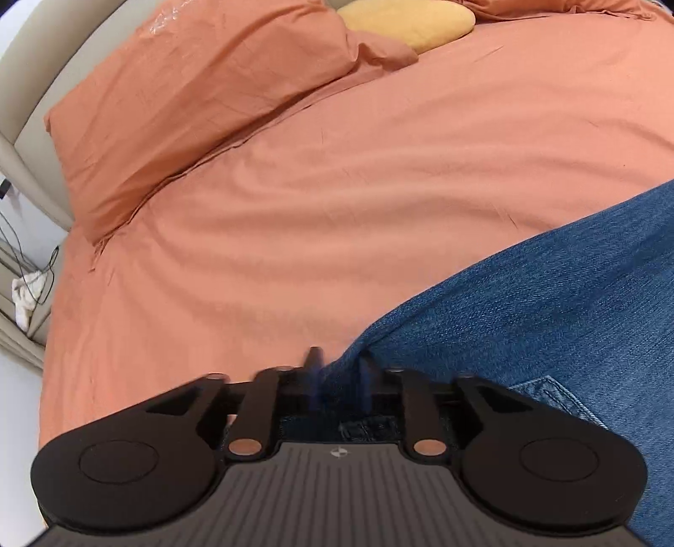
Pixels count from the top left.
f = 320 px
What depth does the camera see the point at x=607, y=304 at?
13.2 centimetres
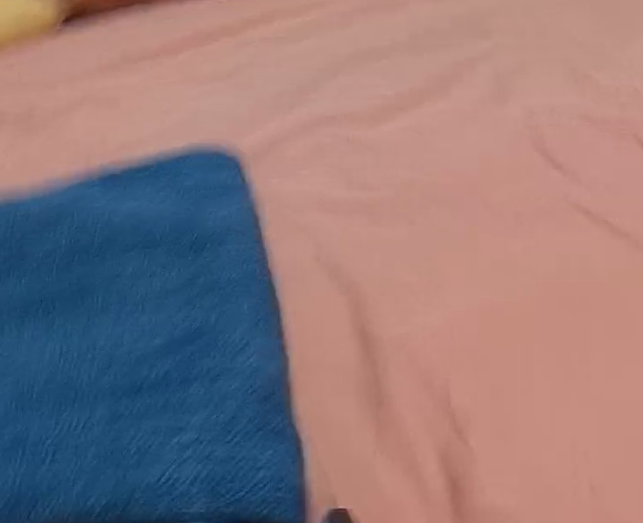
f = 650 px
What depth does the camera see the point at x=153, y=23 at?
59.1 centimetres
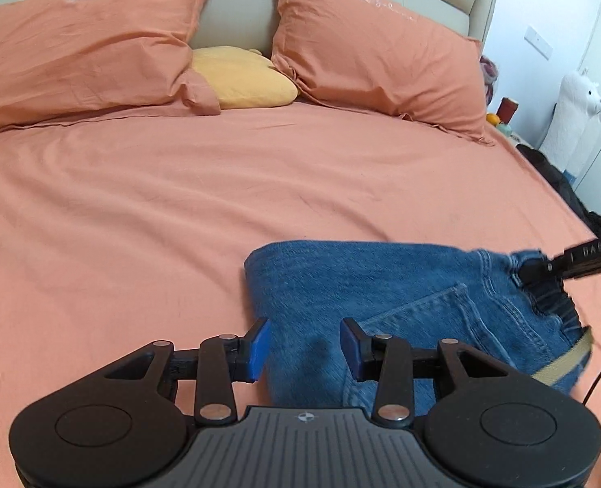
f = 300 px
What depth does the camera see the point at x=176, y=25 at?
41.5 centimetres
